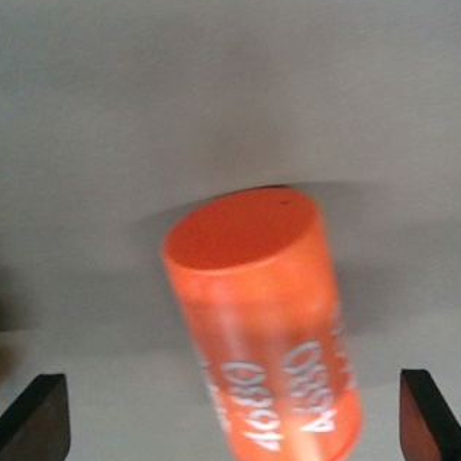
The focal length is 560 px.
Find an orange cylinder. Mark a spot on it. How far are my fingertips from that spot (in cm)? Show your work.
Where the fingertips would meet: pixel (237, 384), depth ≈ 16.4 cm
Orange cylinder: pixel (247, 258), depth ≈ 14.4 cm
Ahead = object depth − fingertip depth = 14.4 − 16.4 = -2.0 cm
Right of the fingertips ≈ 0.4 cm
Down from the fingertips ≈ -4.0 cm
Distance = √(ahead² + right² + down²) = √((-2.0)² + 0.4² + (-4.0)²) = 4.5 cm
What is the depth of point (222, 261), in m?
0.146
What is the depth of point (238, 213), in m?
0.167
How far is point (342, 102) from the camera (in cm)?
16.8
